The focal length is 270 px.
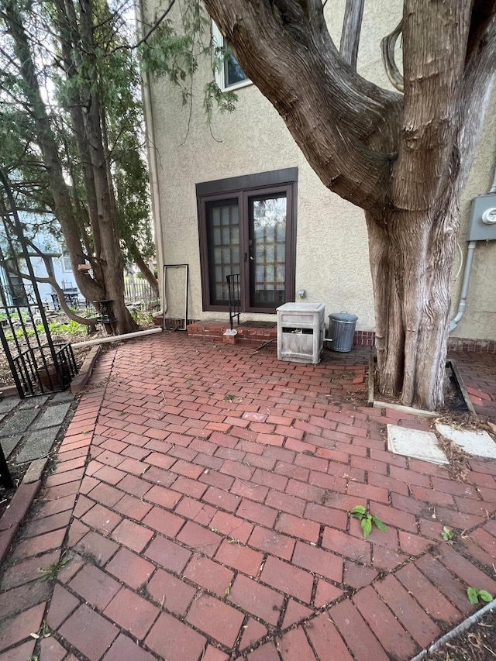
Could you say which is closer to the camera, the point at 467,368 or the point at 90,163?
the point at 467,368

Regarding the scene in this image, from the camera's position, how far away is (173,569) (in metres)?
1.17

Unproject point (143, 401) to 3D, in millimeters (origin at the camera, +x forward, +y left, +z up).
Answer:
(2654, 1009, -683)

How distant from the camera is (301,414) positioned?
2307 millimetres

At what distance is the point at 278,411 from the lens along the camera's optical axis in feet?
7.72

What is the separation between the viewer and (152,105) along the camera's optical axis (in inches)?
195

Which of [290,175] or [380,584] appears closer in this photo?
[380,584]

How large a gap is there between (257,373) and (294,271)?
6.55 feet

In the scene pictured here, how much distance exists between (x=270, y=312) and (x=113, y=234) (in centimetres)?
301

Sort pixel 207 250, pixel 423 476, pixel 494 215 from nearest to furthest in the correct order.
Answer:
pixel 423 476, pixel 494 215, pixel 207 250

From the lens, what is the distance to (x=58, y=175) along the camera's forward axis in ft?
14.2

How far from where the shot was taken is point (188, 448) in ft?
6.33

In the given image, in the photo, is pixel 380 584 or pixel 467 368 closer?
pixel 380 584

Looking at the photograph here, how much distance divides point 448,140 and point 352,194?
0.58m

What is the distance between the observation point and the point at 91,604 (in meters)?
1.07

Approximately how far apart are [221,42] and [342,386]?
19.2 feet

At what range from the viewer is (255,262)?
4809mm

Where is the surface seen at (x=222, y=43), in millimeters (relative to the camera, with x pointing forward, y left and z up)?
(4586, 421, 4797)

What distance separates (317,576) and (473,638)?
520 mm

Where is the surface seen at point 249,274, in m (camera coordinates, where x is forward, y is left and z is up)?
(4.82, -0.03, 0.98)

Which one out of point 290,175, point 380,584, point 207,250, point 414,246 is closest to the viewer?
point 380,584

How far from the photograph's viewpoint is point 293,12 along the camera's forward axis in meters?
1.67

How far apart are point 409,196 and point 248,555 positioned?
228 cm
